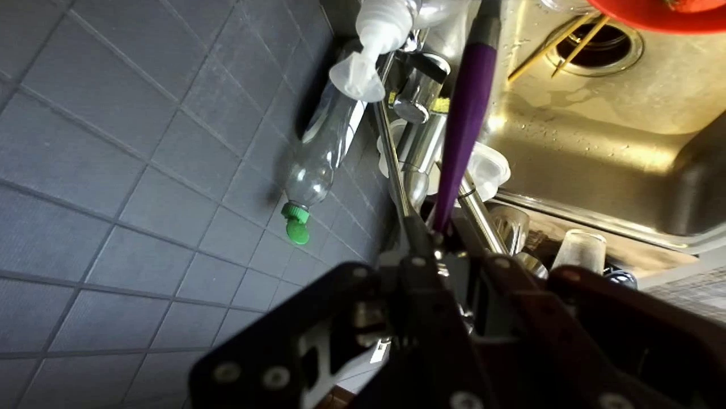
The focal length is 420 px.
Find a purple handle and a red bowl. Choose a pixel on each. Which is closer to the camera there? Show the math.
Purple handle: pixel (472, 88), depth ~ 13.6 cm
Red bowl: pixel (654, 17), depth ~ 26.0 cm
Depths: 13.6 < 26.0
Closer: purple handle
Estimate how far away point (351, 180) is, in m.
0.722
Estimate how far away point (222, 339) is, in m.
0.472
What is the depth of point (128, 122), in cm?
29.1
